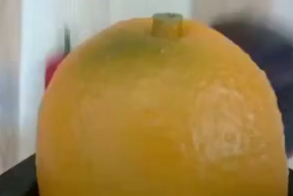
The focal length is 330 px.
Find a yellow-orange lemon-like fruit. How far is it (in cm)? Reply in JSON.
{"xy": [161, 148], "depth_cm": 5.4}
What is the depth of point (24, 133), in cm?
16.2
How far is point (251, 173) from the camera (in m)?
0.06
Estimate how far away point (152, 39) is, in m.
0.06
